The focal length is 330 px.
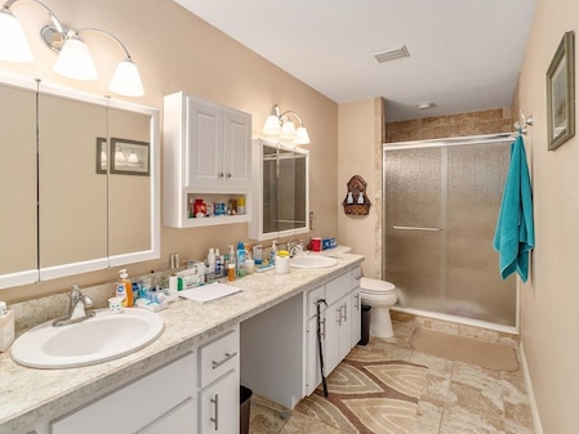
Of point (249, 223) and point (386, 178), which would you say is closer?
point (249, 223)

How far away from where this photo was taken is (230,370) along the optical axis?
4.79 ft

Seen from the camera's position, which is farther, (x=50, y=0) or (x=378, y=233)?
(x=378, y=233)

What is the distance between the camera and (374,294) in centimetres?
310

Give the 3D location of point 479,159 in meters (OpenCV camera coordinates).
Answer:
(1.86, -0.58, 3.31)

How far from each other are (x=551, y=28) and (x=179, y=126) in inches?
71.0

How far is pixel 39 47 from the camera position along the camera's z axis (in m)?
1.26

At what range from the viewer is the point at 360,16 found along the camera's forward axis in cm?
194

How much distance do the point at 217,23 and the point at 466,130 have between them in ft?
11.2

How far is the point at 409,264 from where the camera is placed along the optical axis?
369cm

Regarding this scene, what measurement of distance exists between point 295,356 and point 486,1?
2.34m

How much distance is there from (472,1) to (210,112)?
160cm

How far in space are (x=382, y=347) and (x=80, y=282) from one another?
2.54 meters

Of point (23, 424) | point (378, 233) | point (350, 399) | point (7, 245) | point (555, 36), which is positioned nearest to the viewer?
point (23, 424)

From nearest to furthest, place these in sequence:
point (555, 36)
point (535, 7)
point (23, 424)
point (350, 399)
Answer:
point (23, 424), point (555, 36), point (535, 7), point (350, 399)

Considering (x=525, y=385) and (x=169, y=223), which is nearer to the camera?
(x=169, y=223)

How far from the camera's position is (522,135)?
2326 mm

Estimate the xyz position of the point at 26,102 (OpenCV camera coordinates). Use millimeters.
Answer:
(-1023, -446, 1204)

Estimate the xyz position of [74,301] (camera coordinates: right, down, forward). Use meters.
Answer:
(-0.89, 0.35, 1.33)

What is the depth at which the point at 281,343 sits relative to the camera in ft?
7.00

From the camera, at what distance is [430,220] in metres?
3.56

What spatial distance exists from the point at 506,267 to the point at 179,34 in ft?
7.87

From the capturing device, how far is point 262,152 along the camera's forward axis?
2396 millimetres
